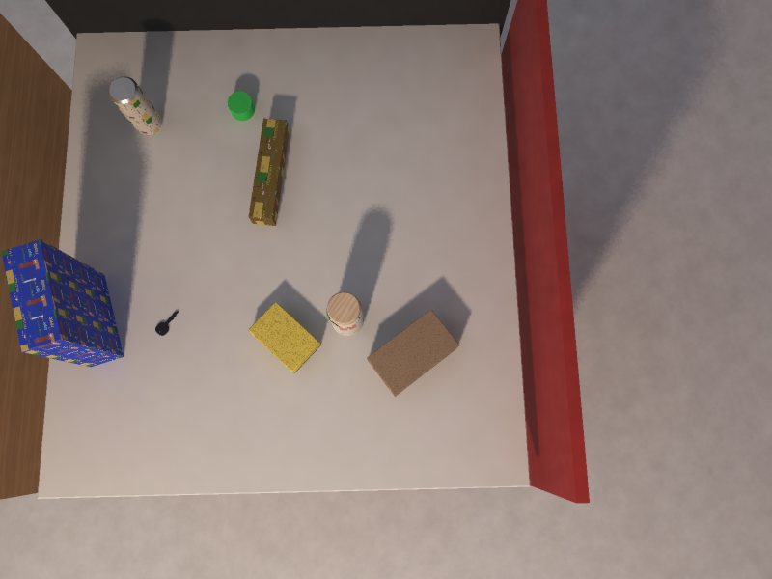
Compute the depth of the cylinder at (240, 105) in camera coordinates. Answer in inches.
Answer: 49.6 inches
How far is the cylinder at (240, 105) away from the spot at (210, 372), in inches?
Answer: 20.1 inches
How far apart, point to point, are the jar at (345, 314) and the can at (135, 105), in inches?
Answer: 21.2 inches
